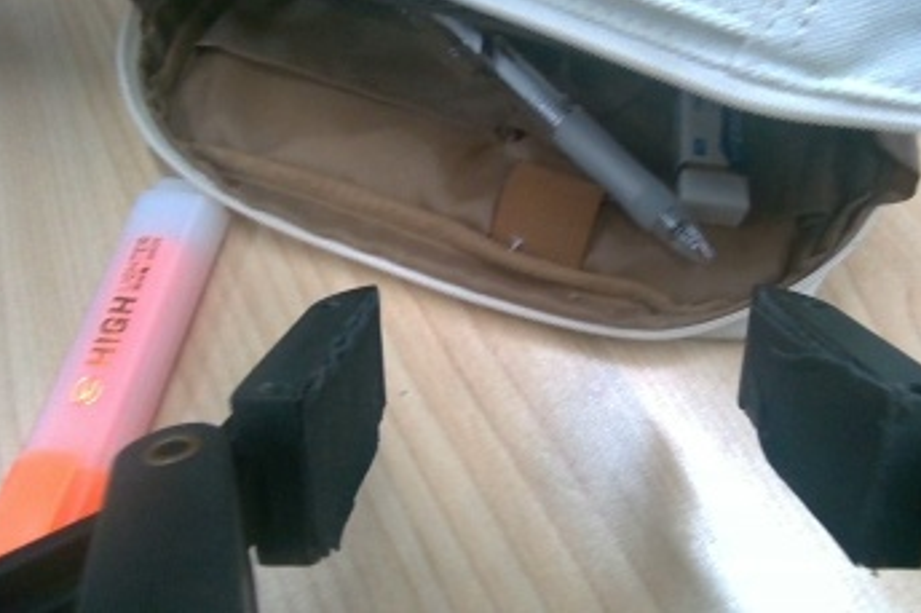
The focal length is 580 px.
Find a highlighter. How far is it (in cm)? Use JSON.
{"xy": [103, 405], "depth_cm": 13.8}
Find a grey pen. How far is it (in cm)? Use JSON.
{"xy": [646, 199], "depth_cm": 14.7}
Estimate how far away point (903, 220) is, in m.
0.162
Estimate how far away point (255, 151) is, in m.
0.171
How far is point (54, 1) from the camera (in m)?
0.225
